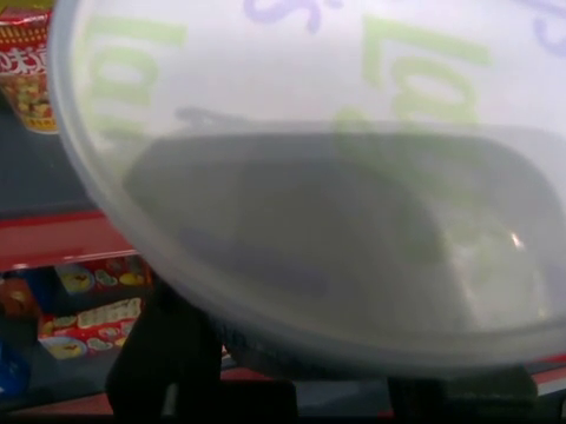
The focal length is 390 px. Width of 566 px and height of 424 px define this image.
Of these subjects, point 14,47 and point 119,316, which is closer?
point 14,47

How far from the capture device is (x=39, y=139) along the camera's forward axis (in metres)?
0.322

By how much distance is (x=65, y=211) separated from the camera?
0.921 ft

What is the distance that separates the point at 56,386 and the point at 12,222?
39.8 cm

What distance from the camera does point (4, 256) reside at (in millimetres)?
276

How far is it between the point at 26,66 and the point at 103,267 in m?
0.395

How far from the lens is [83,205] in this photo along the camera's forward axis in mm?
284

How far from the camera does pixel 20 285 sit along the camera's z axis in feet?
1.814

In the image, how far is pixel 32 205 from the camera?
0.277 m

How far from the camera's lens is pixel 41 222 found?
0.275 metres

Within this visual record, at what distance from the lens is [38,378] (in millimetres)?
551

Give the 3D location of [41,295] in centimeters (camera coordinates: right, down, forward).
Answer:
(-37.2, 12.8, 57.6)

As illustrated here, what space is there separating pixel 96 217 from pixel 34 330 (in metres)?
0.436

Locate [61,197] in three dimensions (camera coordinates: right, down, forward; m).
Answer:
(-0.167, -0.011, 0.284)

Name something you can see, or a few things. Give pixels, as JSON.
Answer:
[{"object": "clear lid", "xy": [359, 177]}]

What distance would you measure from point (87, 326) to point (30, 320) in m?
0.141
